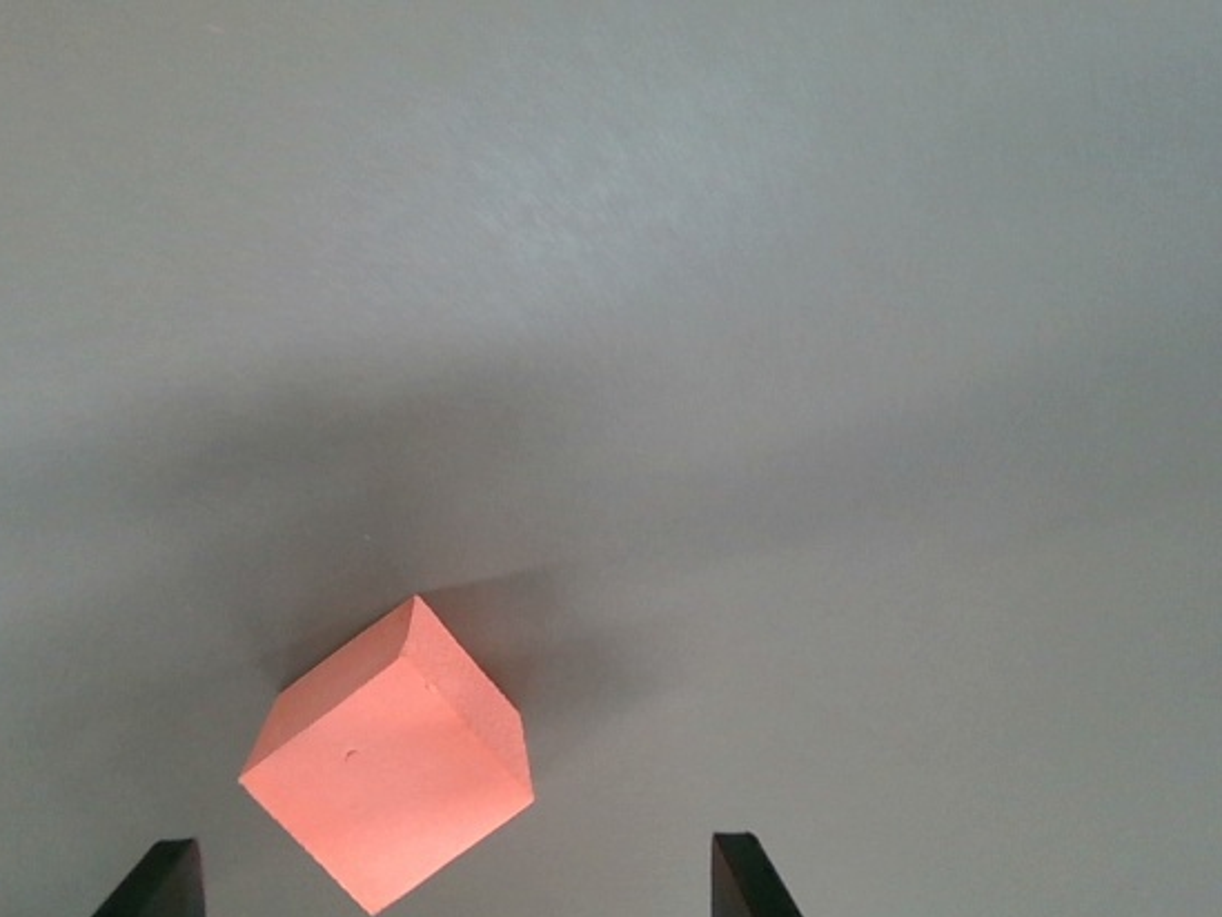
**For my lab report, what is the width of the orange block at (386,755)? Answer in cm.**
8.0 centimetres

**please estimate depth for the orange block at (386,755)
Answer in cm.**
24.9 centimetres

